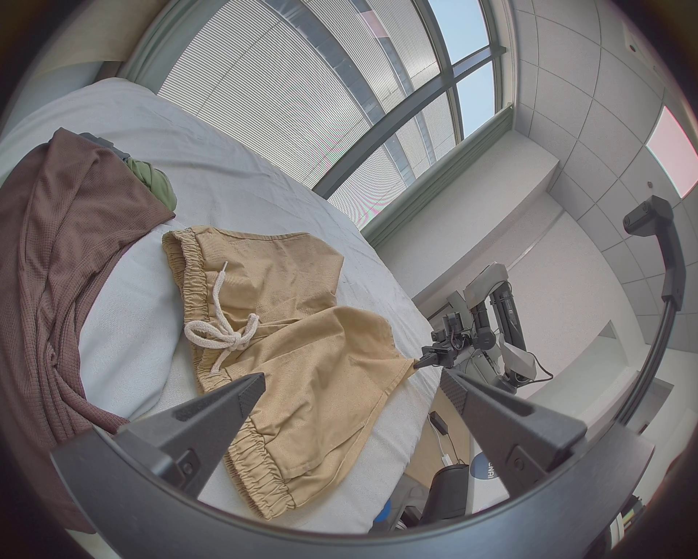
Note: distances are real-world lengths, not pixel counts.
> How far is pixel x=441, y=224 to pixel x=436, y=167? A rough figure will do.
about 2 ft
> How far away does pixel x=477, y=255 sit from the point where this was shot? A rough figure will do.
about 8 ft
> Nearer to camera: pixel x=356, y=222, or pixel x=468, y=380?
pixel x=468, y=380
